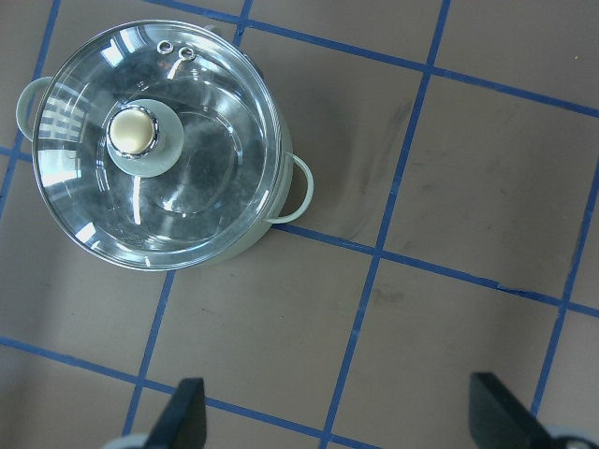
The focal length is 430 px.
Comparing point [553, 99] and point [295, 214], the smaller distance from the camera belongs to point [295, 214].
From the viewpoint of this photo, point [415, 209] is 21.1 inches away.
Of the pair point [63, 217] and point [577, 68], the one farther out is point [577, 68].
The distance of point [63, 217] from point [295, 214] is about 9.0 inches.
Point [562, 198] lies at roughly 20.9 inches from the camera.
The range from the camera to point [271, 409] is 21.3 inches.
